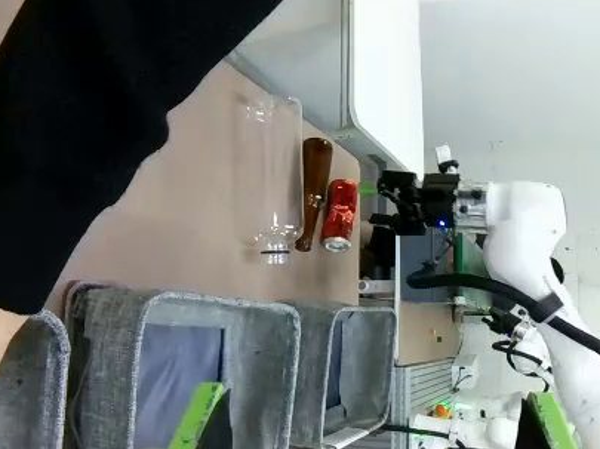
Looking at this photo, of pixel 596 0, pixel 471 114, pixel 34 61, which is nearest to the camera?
pixel 34 61

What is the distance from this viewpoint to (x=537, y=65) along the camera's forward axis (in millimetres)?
2317

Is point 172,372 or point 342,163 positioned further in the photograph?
point 342,163

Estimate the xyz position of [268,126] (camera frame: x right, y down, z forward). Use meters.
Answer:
(-0.049, -0.152, 0.828)

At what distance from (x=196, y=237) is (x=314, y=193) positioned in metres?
0.276

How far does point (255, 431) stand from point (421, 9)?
190.5cm

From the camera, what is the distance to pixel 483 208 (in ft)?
2.699

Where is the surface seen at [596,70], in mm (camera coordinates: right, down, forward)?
(1399, -768, 2239)

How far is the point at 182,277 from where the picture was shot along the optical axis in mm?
634

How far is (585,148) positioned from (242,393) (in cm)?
309.2

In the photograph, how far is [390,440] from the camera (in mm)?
1991

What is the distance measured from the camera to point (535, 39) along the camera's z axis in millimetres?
2107

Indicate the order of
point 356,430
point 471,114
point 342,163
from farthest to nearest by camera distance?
point 471,114 → point 342,163 → point 356,430

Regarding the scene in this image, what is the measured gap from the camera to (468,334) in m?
2.920

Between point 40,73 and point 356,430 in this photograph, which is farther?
point 356,430

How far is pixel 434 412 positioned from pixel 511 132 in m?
1.731

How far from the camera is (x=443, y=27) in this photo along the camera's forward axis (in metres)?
2.167

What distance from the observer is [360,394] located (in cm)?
99.9

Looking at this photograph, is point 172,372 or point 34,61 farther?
point 172,372

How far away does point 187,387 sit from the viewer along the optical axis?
609 mm

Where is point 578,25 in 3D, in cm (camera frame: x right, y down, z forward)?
(114.8, -86.1, 195.0)

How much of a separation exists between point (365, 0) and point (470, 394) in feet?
7.634

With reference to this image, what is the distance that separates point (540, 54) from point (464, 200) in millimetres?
1761
